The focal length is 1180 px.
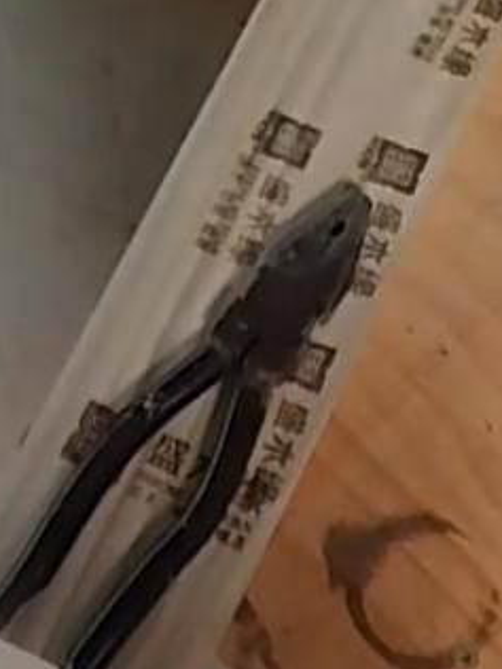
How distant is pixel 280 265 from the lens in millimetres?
410

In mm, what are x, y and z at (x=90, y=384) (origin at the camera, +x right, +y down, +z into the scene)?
(-56, 17, 408)

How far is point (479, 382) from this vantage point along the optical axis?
1.395ft

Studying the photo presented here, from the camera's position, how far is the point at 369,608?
40.0cm

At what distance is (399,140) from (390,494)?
0.421 feet

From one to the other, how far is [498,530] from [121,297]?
0.510 feet

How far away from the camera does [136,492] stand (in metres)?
0.397

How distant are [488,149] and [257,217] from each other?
0.308 feet

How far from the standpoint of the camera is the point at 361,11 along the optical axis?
453mm

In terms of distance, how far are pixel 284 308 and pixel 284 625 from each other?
0.358 feet

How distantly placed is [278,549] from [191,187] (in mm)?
133

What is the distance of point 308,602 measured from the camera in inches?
15.82

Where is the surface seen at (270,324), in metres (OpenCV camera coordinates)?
(0.006, -0.003, 0.403)

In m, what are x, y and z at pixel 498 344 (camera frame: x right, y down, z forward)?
(0.090, 0.004, 0.429)

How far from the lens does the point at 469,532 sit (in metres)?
0.407

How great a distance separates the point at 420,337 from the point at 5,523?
0.162 metres

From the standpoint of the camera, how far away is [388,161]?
0.434 m

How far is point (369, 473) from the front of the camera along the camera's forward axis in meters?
0.413
